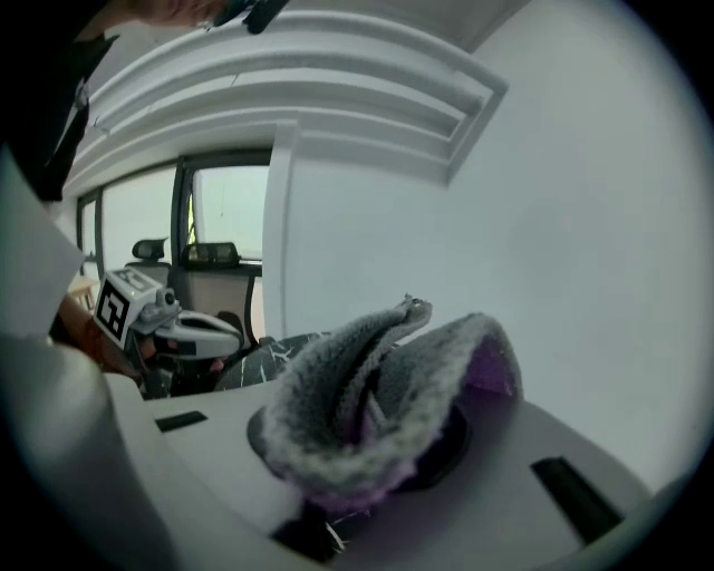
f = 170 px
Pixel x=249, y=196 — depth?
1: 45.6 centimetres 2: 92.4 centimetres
2
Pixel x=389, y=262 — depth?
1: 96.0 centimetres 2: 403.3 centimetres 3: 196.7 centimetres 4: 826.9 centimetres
1
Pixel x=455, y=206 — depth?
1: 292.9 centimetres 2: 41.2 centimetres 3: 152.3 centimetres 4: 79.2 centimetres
4
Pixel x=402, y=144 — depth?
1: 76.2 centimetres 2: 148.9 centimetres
1
